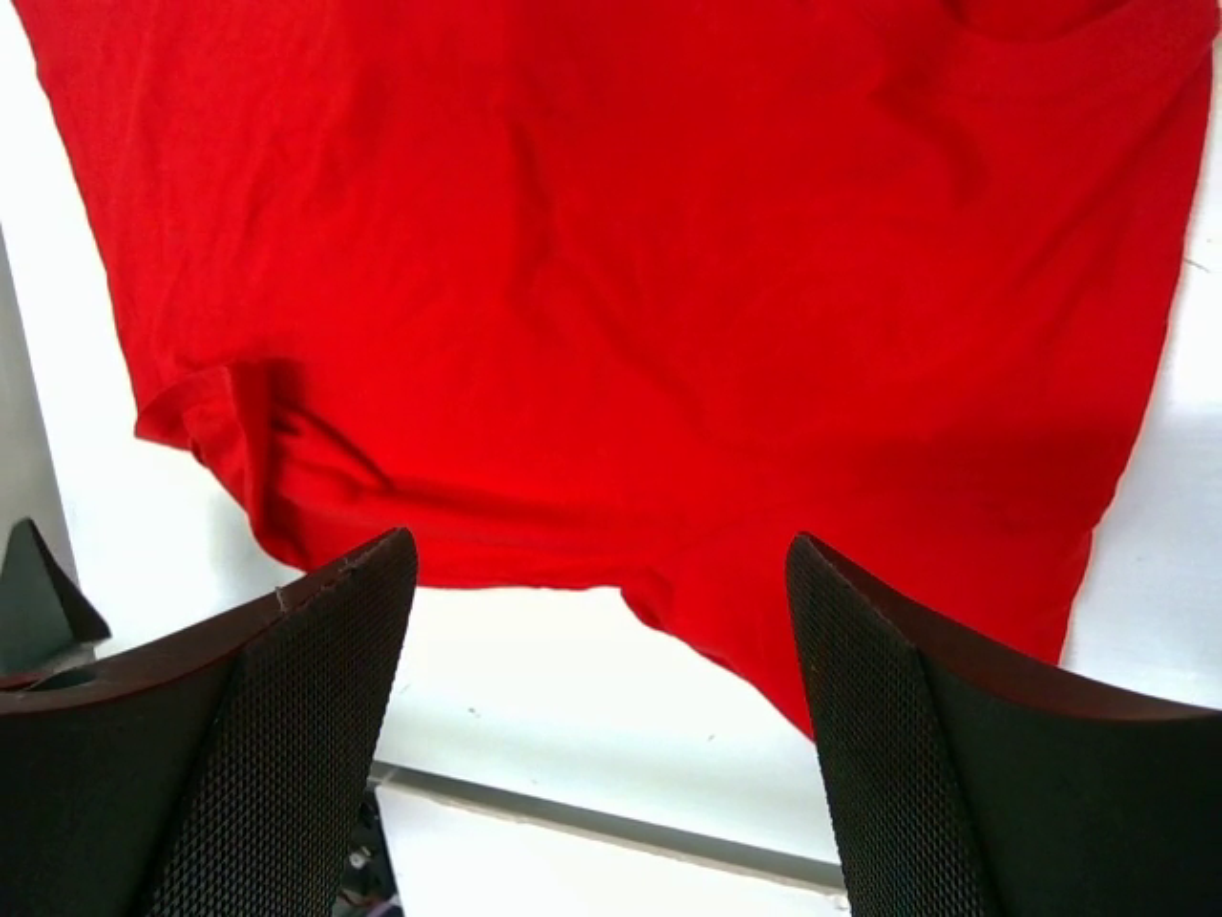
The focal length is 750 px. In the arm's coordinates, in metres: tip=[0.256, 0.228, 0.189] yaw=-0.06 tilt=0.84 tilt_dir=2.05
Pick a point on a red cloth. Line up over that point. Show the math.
Red cloth: at (621, 295)
Spot straight below the gripper: (834, 436)
Error right in the picture: about -0.095 m
Error up in the picture: about 0.055 m
Picture right, in the arm's axes = (cos(yaw), sin(yaw)) = (cos(-0.06), sin(-0.06)) = (0.998, -0.060)
Picture up, in the arm's axes = (-sin(yaw), cos(yaw)) = (0.060, 0.998)
Move = error right * picture right + error up * picture up = -0.095 * (0.998, -0.060) + 0.055 * (0.060, 0.998) = (-0.092, 0.061) m
New position = tip + move = (0.256, 0.228) + (-0.092, 0.061) = (0.164, 0.289) m
Distance to move = sqrt((-0.092)^2 + 0.061^2) = 0.110 m
Lined up before moving (within 0.02 m)? 0.110 >= 0.02, so no
